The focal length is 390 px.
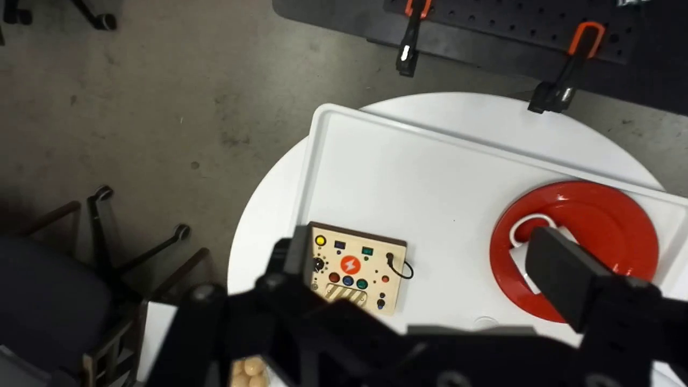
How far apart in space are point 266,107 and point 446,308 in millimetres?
1204

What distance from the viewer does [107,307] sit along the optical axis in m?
1.46

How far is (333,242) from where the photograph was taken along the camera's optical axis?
0.76 metres

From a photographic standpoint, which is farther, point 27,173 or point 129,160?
point 27,173

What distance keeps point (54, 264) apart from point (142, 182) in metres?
0.57

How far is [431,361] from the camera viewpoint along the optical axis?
0.08 metres

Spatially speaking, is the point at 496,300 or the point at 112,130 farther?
the point at 112,130

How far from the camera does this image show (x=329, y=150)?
750mm

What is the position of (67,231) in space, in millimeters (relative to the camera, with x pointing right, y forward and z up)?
(-1472, 2102, -202)

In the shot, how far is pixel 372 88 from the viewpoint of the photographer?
1.54 meters

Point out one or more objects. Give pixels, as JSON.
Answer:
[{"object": "yellow button", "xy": [320, 241]}]

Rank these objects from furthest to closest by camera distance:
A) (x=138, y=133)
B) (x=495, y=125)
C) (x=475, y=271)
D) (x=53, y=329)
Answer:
1. (x=138, y=133)
2. (x=53, y=329)
3. (x=475, y=271)
4. (x=495, y=125)

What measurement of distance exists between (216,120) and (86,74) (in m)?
0.68

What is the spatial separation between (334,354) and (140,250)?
220.4 centimetres

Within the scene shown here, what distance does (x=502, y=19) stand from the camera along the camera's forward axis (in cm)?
50.1

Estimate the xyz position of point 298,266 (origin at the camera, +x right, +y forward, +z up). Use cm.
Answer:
(-1.4, 12.4, -2.3)

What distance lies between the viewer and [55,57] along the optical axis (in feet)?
6.04

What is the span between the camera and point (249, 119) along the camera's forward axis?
1.71 m
